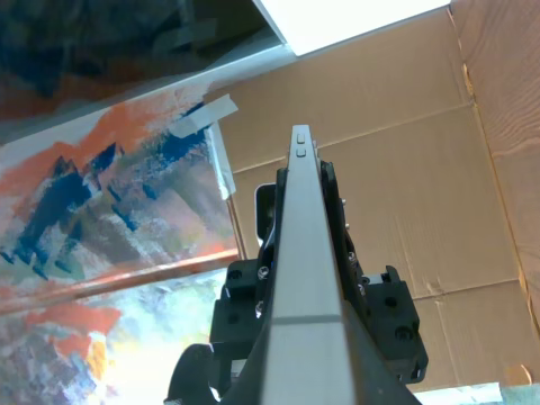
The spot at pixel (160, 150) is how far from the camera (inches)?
I'd say 37.4 in.
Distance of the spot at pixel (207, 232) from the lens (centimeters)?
The camera is 91.6 cm from the spot at pixel (207, 232).
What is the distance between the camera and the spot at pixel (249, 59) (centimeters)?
85.6 cm.
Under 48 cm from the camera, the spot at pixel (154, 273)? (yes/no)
no
